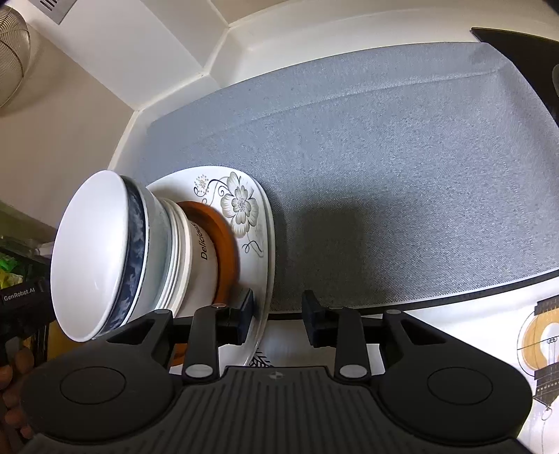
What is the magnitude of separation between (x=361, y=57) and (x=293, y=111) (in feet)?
0.371

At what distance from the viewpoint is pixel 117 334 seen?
2.67 inches

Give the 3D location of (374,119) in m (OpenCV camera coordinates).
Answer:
(0.088, -0.107, 0.212)

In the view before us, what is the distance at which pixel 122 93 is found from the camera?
0.309 m

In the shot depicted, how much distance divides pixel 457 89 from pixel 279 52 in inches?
10.26

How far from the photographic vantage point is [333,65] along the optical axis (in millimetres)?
256

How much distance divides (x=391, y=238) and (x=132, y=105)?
41.7 cm

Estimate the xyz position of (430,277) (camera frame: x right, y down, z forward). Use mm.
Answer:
(104, 29, 156)

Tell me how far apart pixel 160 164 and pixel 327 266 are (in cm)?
25.8

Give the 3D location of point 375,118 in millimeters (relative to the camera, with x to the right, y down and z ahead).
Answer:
(89, -109, 212)

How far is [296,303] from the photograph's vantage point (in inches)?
7.54

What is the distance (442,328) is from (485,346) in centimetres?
3.7

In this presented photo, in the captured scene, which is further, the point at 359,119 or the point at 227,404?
the point at 359,119

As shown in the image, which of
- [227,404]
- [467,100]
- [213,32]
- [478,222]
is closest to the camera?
[227,404]

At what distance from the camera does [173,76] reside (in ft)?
0.961

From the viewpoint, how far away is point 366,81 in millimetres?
229

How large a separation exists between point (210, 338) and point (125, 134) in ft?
1.285

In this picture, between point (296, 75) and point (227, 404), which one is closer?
point (227, 404)

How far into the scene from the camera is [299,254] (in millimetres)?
204

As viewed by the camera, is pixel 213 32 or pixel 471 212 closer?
pixel 471 212

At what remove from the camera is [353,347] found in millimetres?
69

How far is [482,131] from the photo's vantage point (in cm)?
16.2

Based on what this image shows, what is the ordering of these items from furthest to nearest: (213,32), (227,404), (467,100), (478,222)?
(213,32), (467,100), (478,222), (227,404)
